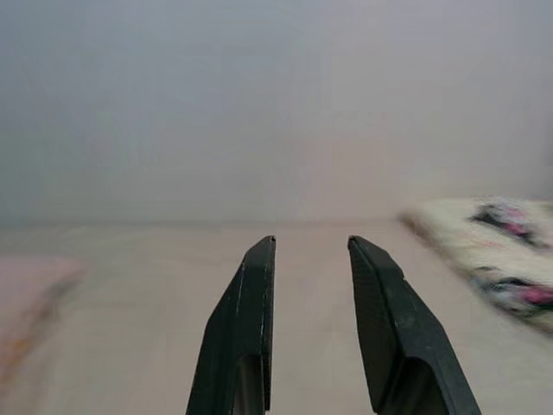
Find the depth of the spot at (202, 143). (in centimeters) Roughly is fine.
Approximately 92 cm.
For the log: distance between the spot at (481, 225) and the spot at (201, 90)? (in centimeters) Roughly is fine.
Best guess: 88 cm.
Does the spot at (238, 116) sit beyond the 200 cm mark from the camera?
no
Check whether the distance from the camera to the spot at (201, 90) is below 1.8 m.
yes
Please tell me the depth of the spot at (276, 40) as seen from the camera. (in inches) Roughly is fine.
Maybe 34 in.
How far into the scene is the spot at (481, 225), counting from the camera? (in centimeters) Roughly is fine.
102 cm or so.
